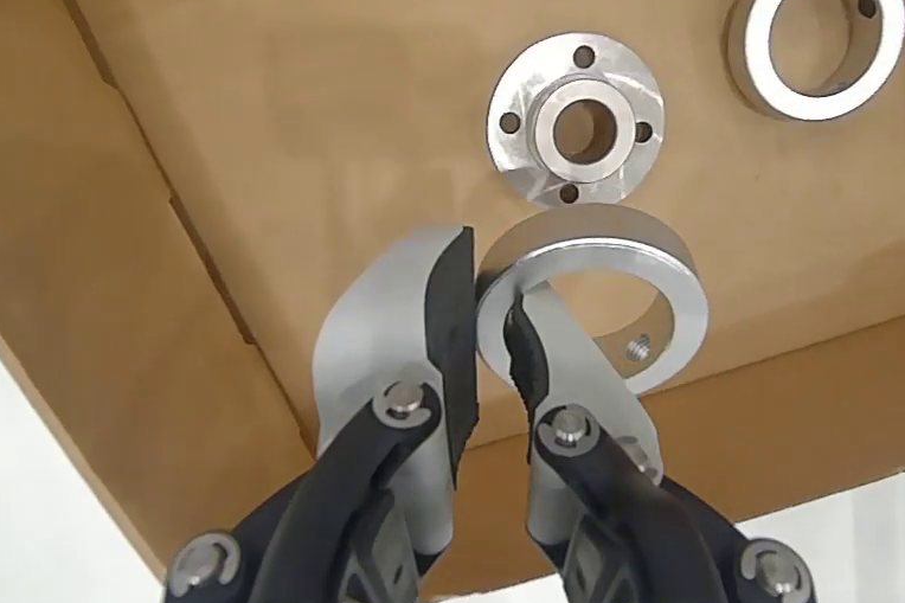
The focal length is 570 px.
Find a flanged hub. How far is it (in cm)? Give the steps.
Location: (528, 103)
Opposite edges: (487, 123), (663, 114)
Apparent size = √((663 − 487)² + (123 − 114)²) = 176 px
Real size ≈ 5.6 cm
Distance from the camera = focal length × real size / apparent size = 570 × 5.6 / 176 = 18.1 cm
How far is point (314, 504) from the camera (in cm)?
7.4
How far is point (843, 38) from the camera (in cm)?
17.7
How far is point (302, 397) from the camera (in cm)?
21.7
